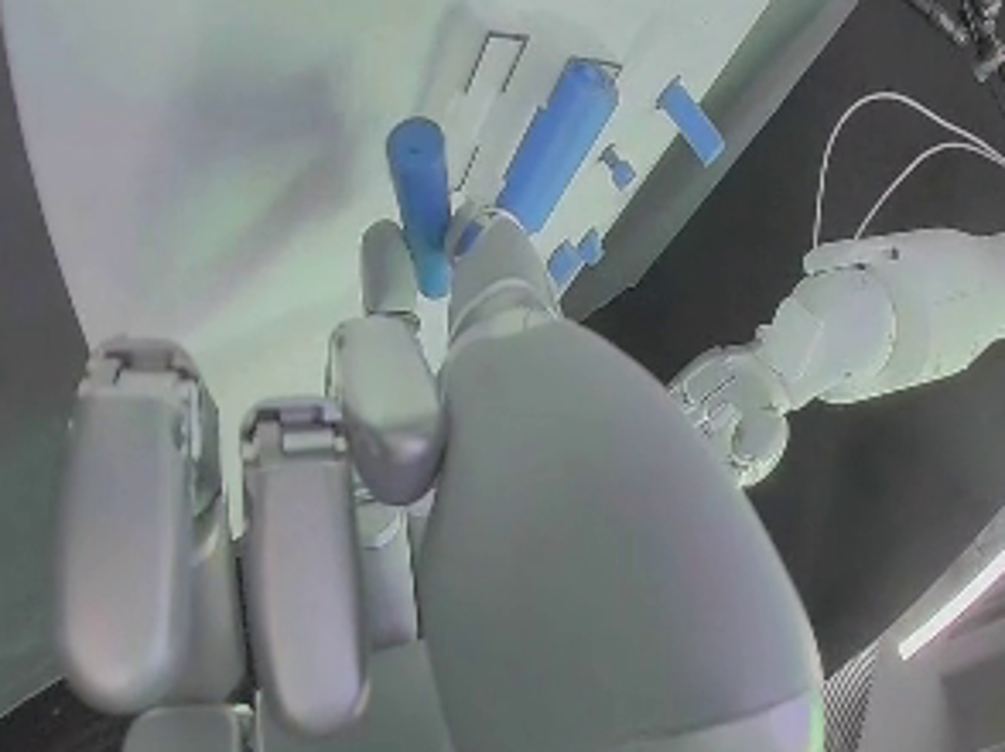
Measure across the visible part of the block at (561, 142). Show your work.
True size ≈ 2.2 cm
Opposite edges: (532, 125), (585, 157)
Size in pixels = √((585 - 532)² + (157 - 125)²) = 62 px
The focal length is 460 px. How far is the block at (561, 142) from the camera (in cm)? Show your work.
Depth = focal length × true size / size in pixels = 460 × 2.2 / 62 = 16.3 cm
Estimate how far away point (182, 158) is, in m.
0.09
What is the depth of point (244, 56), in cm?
8.7
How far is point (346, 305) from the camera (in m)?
0.19
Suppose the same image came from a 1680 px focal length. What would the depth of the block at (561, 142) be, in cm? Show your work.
Depth = focal length × true size / size in pixels = 1680 × 2.2 / 62 = 59.6 cm
